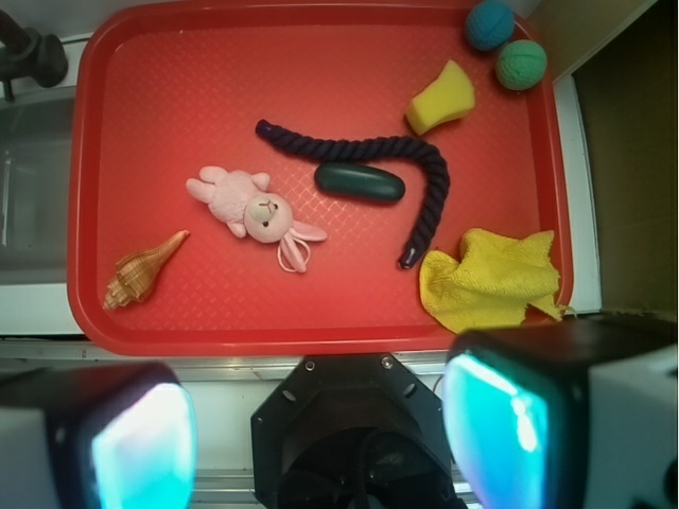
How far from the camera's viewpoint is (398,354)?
28.9 cm

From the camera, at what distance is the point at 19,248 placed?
0.30 meters

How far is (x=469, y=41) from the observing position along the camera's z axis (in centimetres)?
30.2

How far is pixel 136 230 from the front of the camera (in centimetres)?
29.2

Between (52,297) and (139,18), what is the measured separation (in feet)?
0.86

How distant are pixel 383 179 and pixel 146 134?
209 millimetres

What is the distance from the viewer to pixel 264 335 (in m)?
0.28

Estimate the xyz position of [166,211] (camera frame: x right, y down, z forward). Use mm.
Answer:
(-133, -41, 294)

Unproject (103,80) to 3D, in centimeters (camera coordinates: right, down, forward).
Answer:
(-19.9, -16.4, 30.1)

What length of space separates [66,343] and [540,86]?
18.66 inches

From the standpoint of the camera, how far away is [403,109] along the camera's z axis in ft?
1.00

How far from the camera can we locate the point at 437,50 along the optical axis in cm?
30.8

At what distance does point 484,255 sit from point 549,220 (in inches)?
2.88

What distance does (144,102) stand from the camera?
302 millimetres

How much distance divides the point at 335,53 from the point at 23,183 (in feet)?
1.03

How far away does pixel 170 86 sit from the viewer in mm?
303

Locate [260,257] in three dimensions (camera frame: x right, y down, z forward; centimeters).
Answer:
(-5.2, -0.2, 29.4)

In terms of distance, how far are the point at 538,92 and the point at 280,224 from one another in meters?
0.26
